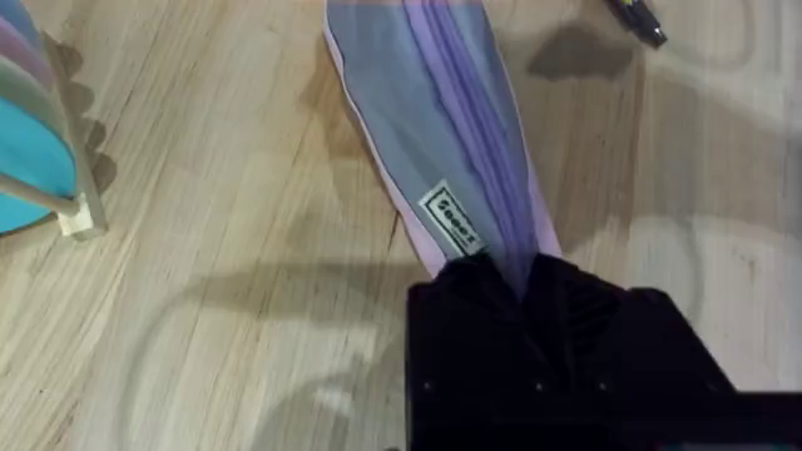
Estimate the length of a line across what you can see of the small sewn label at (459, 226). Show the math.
Real span ≈ 3.3 cm
Endpoints: (430, 190), (479, 250)
Span in pixels = √((479 - 430)² + (250 - 190)²) = 77 px
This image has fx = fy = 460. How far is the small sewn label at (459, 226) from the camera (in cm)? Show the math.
Distance = focal length × real span / span in pixels = 460 × 3.3 / 77 = 19.7 cm
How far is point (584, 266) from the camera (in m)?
0.263
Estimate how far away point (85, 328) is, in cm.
24.0
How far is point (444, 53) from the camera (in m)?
0.184
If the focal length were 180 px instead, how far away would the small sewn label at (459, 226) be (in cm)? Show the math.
Distance = focal length × real span / span in pixels = 180 × 3.3 / 77 = 7.7 cm
